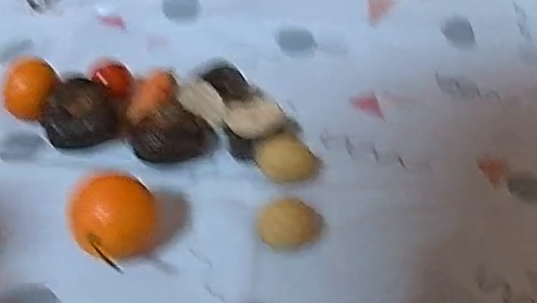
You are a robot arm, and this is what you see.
Suppose an object were set at the exact midpoint of the small red tomato at (108, 74) and the tan round fruit at (286, 225). Would it show up right of the small red tomato at (108, 74) in the image? yes
Sweeping your eyes right to left across the picture, which one do you see second, the tan round fruit at (286, 225) or the small red tomato at (108, 74)? the small red tomato
